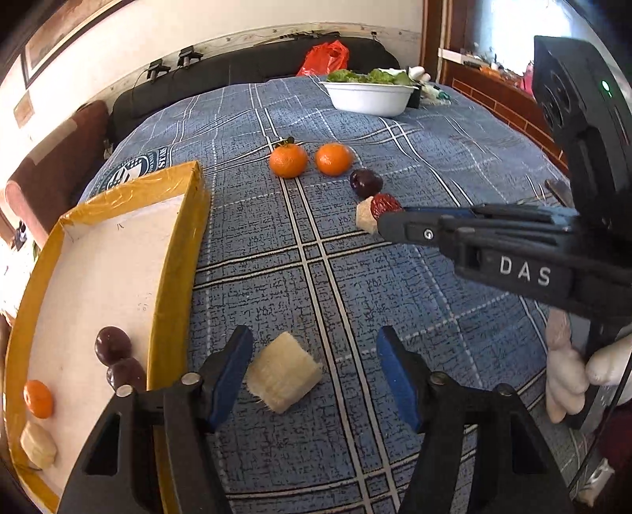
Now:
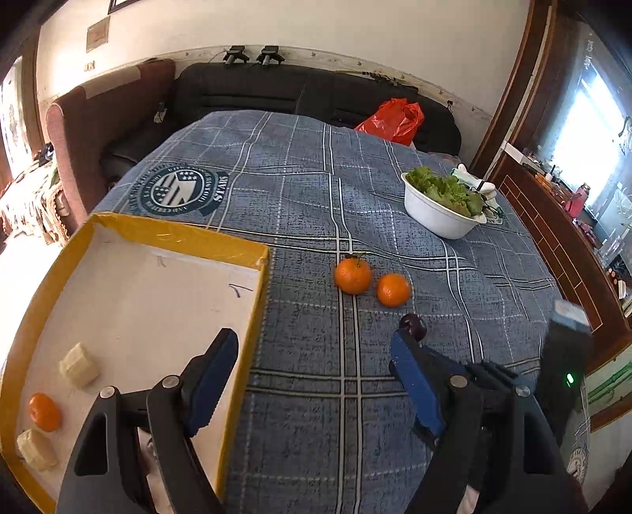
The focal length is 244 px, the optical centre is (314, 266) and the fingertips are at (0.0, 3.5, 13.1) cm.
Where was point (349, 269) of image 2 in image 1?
[279, 153]
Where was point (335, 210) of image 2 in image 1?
[266, 130]
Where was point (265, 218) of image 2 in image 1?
[203, 158]
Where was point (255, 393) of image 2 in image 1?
[209, 288]
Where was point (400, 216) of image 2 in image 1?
[329, 112]
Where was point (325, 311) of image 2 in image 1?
[269, 198]
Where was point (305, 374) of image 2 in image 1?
[258, 254]
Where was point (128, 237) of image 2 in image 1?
[91, 222]
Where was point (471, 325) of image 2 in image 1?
[439, 172]
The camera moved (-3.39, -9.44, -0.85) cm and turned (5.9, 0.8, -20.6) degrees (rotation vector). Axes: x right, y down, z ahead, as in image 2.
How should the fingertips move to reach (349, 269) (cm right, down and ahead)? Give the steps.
Same point in image 1: (279, 153)
Lens distortion: too large to triangulate
Depth ~ 23.1 cm
Right of the camera = (x - centre x) * depth / focal length = (349 - 314) * 23.1 / 244 = 3.3 cm
Down from the camera = (y - centre y) * depth / focal length = (269 - 266) * 23.1 / 244 = 0.3 cm
From the fingertips = (right, down, depth) - fingertips = (3.3, 0.3, 23.1) - (0.0, 3.5, 13.1) = (3.3, -3.2, 10.0) cm
If I closed now, would that point be between the fingertips? no
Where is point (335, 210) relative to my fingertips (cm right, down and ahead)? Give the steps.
Same point in image 1: (266, 130)
Lens distortion: too large to triangulate
Depth ~ 32.5 cm
Right of the camera ~ 2.7 cm
Down from the camera ~ -7.6 cm
From the fingertips = (right, down, depth) - fingertips = (2.7, -7.6, 32.5) - (0.0, 3.5, 13.1) = (2.7, -11.1, 19.4) cm
If I closed now, would that point be between the fingertips? no
